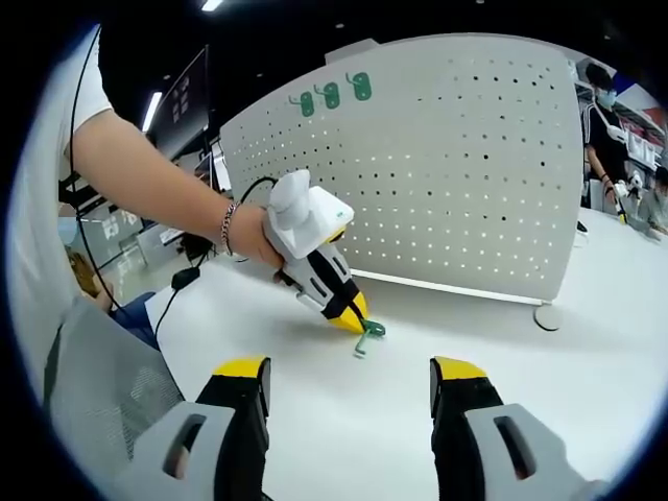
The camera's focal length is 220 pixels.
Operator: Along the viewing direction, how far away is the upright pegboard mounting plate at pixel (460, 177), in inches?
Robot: 9.4
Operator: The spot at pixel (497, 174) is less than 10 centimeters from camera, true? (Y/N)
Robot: N
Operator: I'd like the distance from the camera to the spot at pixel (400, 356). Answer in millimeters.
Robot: 235
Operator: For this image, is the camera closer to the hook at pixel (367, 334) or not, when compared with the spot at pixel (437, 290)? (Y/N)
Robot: Y
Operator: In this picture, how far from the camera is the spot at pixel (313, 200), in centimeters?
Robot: 19.6
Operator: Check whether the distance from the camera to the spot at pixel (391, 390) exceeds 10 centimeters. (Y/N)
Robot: Y
